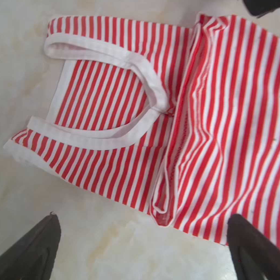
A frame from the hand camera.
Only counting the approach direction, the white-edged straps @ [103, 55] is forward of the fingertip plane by 17.6 centimetres.
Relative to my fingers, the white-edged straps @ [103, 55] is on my left.
